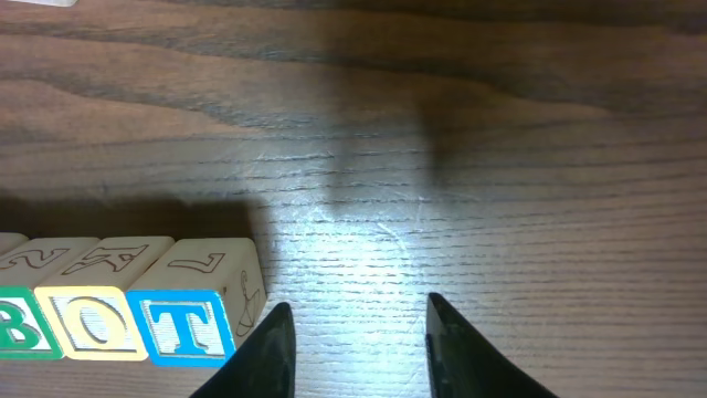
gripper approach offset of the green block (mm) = 14
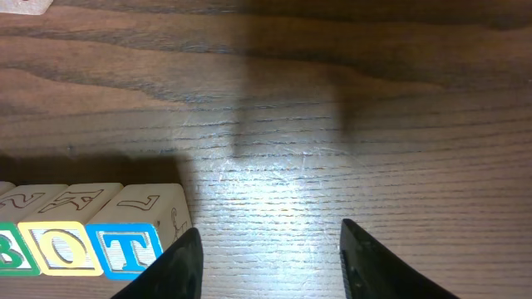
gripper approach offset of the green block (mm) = 14
